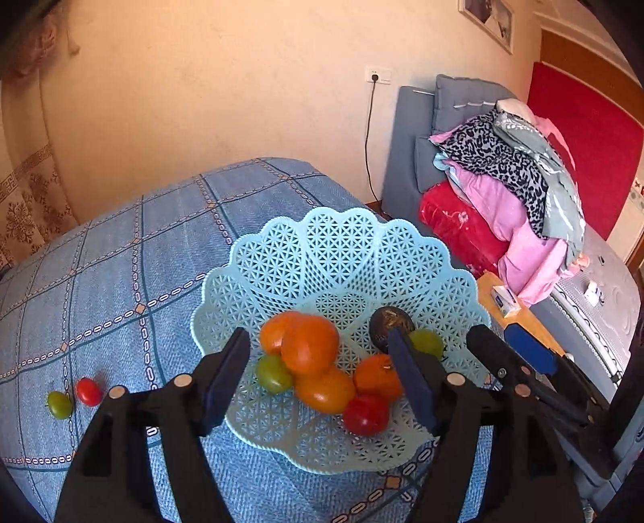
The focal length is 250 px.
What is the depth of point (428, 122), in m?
1.16
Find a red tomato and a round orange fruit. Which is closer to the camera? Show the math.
Red tomato: at (365, 416), depth ≈ 12.3 cm
Round orange fruit: at (312, 340), depth ≈ 14.7 cm
Compare the depths: 12.3 < 14.7
Closer to the camera: red tomato
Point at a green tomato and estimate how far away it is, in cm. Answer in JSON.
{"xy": [273, 376], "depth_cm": 14.7}
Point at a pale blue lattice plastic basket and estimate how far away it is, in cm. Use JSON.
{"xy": [332, 264], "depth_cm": 24.2}
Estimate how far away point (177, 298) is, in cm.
22.3
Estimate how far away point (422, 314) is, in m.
0.20
